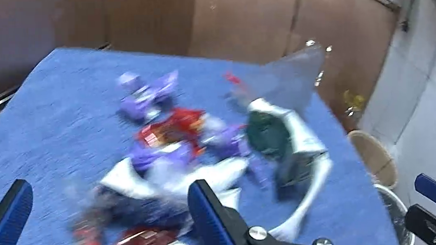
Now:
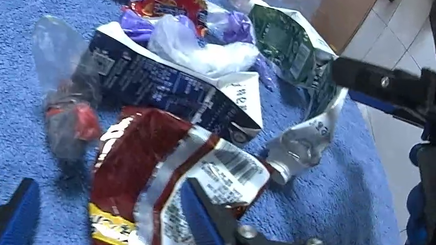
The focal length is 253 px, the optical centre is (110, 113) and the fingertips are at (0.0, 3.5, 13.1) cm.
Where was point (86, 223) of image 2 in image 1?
out of view
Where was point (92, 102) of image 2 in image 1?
[106, 224]
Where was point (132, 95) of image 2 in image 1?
[134, 218]
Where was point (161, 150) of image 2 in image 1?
out of view
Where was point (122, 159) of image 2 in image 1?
out of view
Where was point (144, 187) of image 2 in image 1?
out of view
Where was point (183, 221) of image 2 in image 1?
out of view
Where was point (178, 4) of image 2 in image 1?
[180, 128]
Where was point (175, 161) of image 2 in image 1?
out of view
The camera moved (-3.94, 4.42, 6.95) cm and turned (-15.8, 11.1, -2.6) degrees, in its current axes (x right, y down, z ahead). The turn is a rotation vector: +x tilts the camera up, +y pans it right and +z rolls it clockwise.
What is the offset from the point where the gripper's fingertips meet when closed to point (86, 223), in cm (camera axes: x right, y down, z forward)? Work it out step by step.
Match in image 1: out of view, so can't triangulate
Estimated depth ≈ 12.5 cm
Right of the camera ≈ -1.3 cm
Down from the camera ≈ 5.8 cm
Offset = (right, down, depth) - fingertips = (-1.3, 5.8, 12.5) - (0.0, 3.5, 13.1) = (-1.3, 2.3, -0.6) cm
Is that point where the fingertips would close? no
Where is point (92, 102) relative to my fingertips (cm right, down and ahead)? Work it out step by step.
Match in image 1: (106, 224)
Lens distortion: too large to triangulate
Estimated depth ≈ 15.5 cm
Right of the camera = (x - centre x) × depth / focal length = (92 - 110) × 15.5 / 253 = -1.1 cm
Down from the camera = (y - centre y) × depth / focal length = (102 - 113) × 15.5 / 253 = -0.7 cm
Offset = (right, down, depth) - fingertips = (-1.1, -0.7, 15.5) - (0.0, 3.5, 13.1) = (-1.1, -4.2, 2.4) cm
Is that point where the fingertips would close? no
